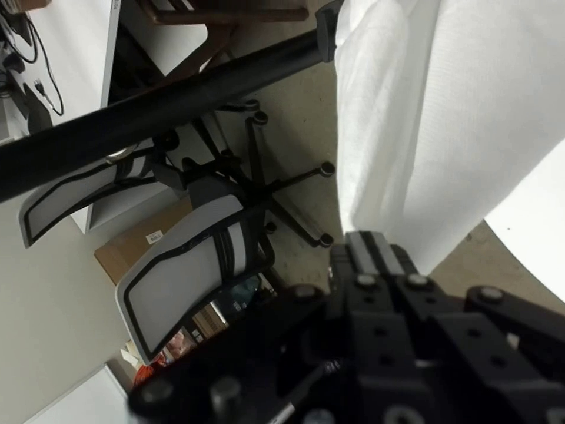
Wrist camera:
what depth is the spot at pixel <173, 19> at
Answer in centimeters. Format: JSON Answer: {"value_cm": 121.7}
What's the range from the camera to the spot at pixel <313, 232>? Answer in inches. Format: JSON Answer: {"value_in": 99.6}
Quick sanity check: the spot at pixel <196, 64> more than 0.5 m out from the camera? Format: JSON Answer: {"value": true}
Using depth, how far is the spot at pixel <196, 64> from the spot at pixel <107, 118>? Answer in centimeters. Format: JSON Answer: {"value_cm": 109.9}
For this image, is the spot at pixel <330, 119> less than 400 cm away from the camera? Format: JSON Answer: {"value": true}
